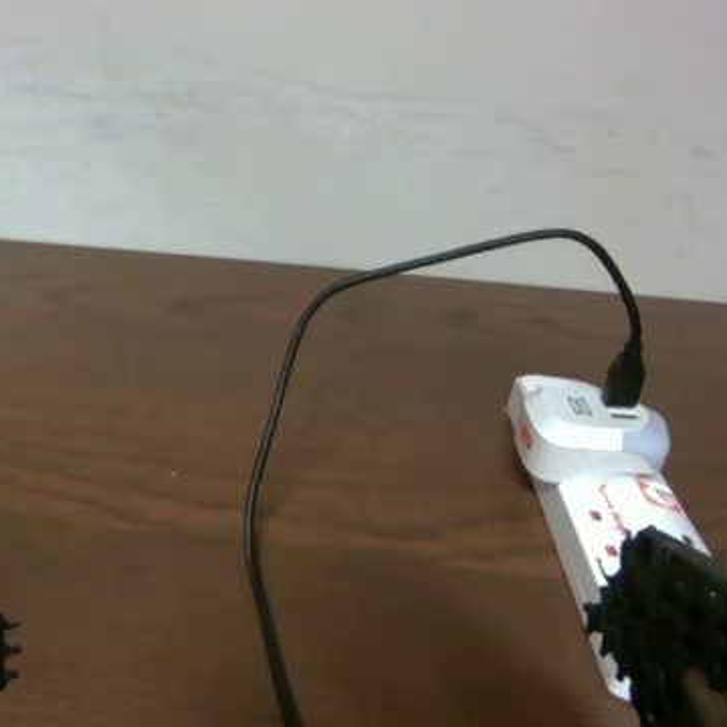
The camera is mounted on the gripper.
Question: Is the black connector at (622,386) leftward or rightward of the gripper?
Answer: That's right.

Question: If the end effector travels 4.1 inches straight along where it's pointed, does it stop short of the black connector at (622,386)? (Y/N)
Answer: Y

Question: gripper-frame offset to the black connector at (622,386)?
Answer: It's 6.9 inches to the right, 3.1 inches down and 8.9 inches forward.

